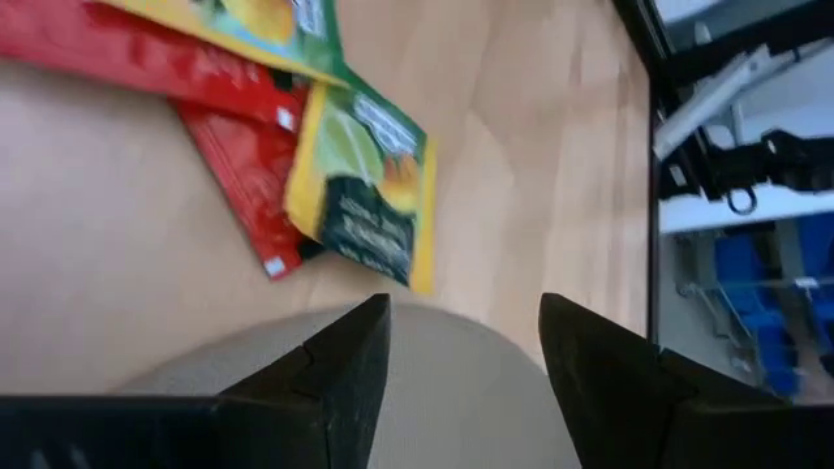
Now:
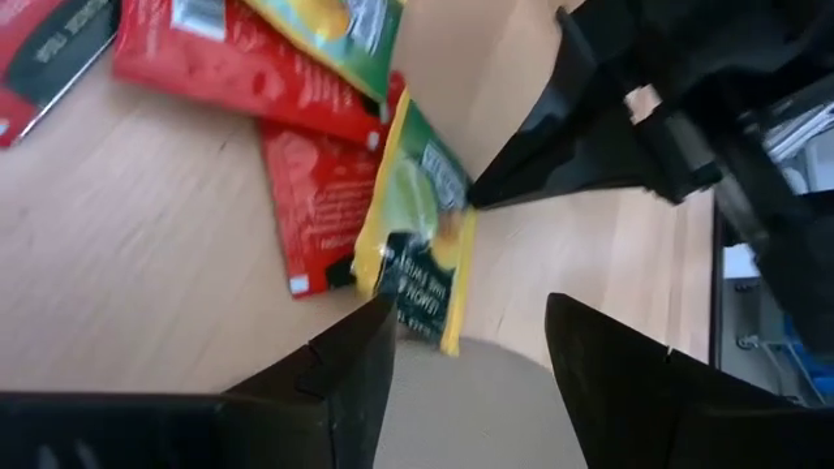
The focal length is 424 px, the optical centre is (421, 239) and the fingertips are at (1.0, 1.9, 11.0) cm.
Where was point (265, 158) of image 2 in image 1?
[194, 139]
